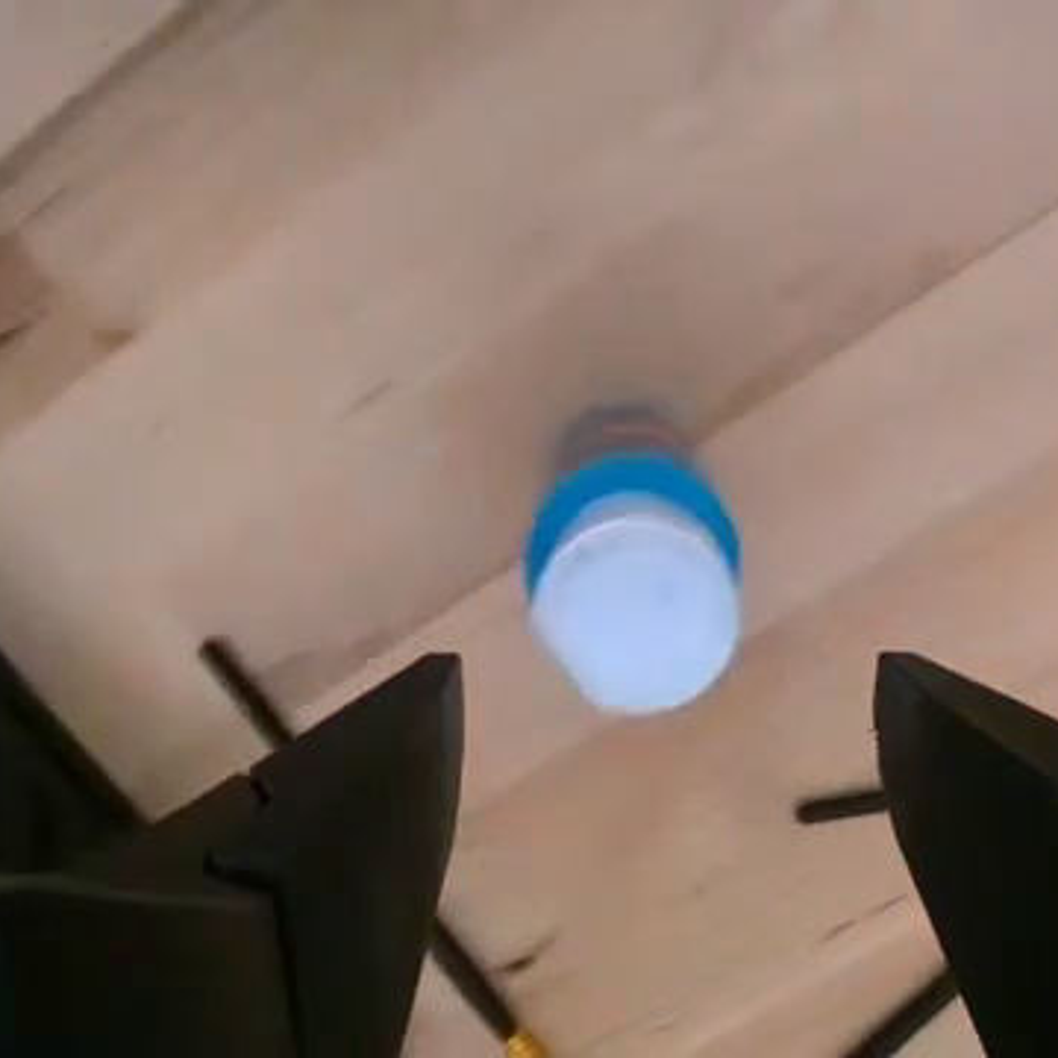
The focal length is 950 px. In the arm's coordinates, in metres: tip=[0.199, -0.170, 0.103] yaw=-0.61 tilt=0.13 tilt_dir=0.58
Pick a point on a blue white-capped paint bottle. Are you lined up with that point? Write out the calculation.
Blue white-capped paint bottle: pixel (633, 589)
Spot straight below the gripper: (659, 656)
Error right in the image ≈ -0.003 m
Error up in the image ≈ 0.010 m
Image right, in the arm's axes = (cos(yaw), sin(yaw)) = (cos(-0.61), sin(-0.61)) = (0.820, -0.573)
Image up, in the arm's axes = (-sin(yaw), cos(yaw)) = (0.573, 0.820)
Move = error right × image right + error up × image up = -0.003 × (0.820, -0.573) + 0.010 × (0.573, 0.820) = (0.003, 0.010) m
Goal = tip + move = (0.199, -0.170) + (0.003, 0.010) = (0.202, -0.160) m
Length of the move = √(0.003² + 0.010²) = 0.010 m
Lined up (within 0.02 m)? 0.010 < 0.02, so yes
